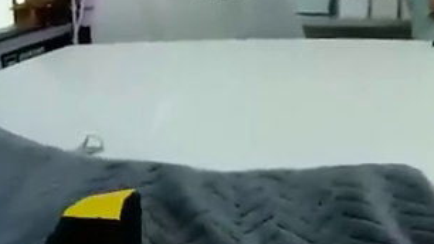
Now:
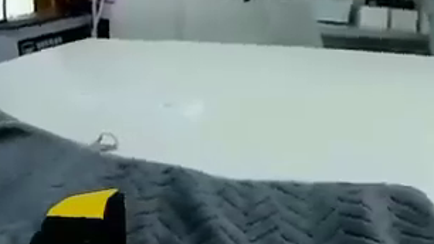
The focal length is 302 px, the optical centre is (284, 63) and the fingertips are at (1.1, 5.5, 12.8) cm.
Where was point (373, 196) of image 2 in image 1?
[368, 177]
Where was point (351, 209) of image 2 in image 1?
[346, 192]
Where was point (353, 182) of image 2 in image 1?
[346, 164]
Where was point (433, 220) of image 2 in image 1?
[433, 197]
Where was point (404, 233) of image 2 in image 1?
[404, 212]
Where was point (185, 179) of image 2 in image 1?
[172, 175]
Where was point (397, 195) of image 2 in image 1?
[392, 174]
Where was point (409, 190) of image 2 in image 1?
[403, 168]
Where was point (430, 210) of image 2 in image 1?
[428, 188]
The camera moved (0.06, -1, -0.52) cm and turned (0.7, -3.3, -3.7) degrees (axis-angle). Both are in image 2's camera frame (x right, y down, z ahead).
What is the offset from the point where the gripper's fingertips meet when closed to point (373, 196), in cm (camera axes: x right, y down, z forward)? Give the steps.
Same point in image 1: (368, 177)
Lens distortion: too large to triangulate
Depth: about 23.4 cm
Right of the camera: about 7.7 cm
Down from the camera: about 11.4 cm
Offset = (right, down, depth) - fingertips = (7.7, 11.4, 23.4) - (1.1, 5.5, 12.8) = (6.6, 5.9, 10.6) cm
Would the fingertips close on that exact spot? no
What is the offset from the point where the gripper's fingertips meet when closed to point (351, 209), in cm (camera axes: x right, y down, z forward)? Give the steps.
Same point in image 1: (346, 192)
Lens distortion: too large to triangulate
Depth: about 21.9 cm
Right of the camera: about 5.4 cm
Down from the camera: about 11.7 cm
Offset = (right, down, depth) - fingertips = (5.4, 11.7, 21.9) - (1.1, 5.5, 12.8) = (4.3, 6.2, 9.1) cm
Would the fingertips close on that exact spot? no
